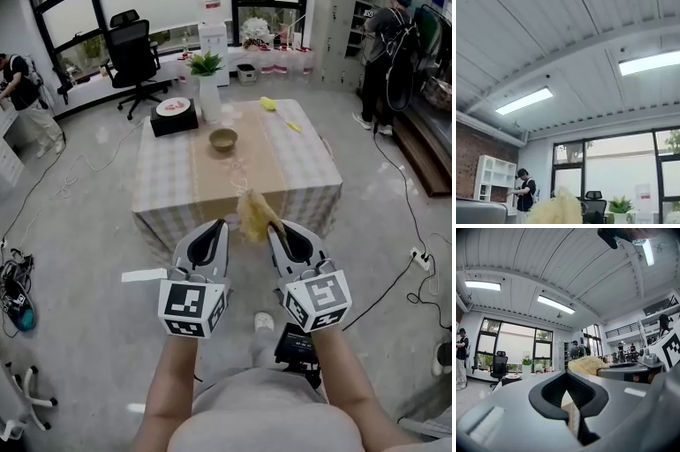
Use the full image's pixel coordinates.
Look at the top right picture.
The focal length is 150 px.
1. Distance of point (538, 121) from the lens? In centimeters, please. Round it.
Around 374 centimeters.
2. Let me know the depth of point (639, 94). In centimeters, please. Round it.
Around 268 centimeters.
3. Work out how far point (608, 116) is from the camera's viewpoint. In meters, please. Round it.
Around 3.33 meters.
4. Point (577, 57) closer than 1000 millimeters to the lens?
No.
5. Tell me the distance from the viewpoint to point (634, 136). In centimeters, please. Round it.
Around 321 centimeters.
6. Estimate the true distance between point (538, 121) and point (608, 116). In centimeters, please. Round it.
Around 173 centimeters.
